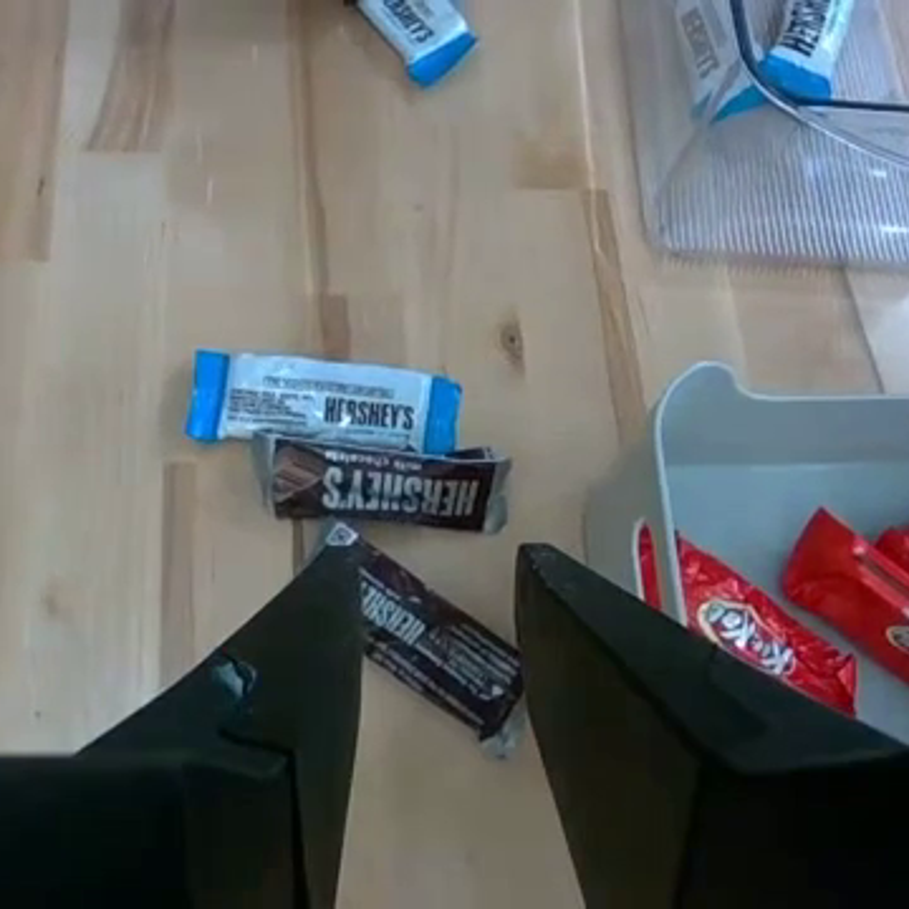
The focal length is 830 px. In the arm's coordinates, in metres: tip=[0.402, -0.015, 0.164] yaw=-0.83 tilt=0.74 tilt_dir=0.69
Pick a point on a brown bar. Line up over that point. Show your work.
Brown bar: at (435, 642)
Spot straight below the gripper: (388, 701)
Offset right in the picture: about 0.015 m
Offset up in the picture: about 0.018 m
Picture right, in the arm's axes = (cos(yaw), sin(yaw)) = (cos(-0.83), sin(-0.83)) = (0.675, -0.738)
Picture up, in the arm's axes = (-sin(yaw), cos(yaw)) = (0.738, 0.675)
Move = offset right * picture right + offset up * picture up = 0.015 * (0.675, -0.738) + 0.018 * (0.738, 0.675) = (0.023, 0.001) m
Goal = tip + move = (0.402, -0.015) + (0.023, 0.001) = (0.425, -0.014) m
Length of the move = sqrt(0.023^2 + 0.001^2) = 0.023 m
Lined up before moving (within 0.02 m)? 0.023 >= 0.02, so no
